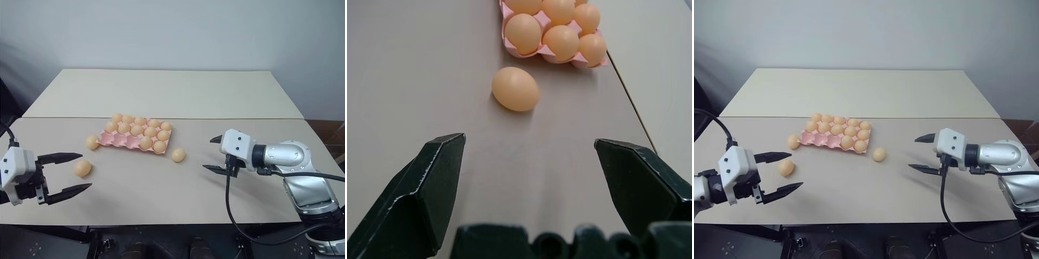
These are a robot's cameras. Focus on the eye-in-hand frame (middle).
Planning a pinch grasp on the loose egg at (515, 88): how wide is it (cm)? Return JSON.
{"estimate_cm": 4.7}

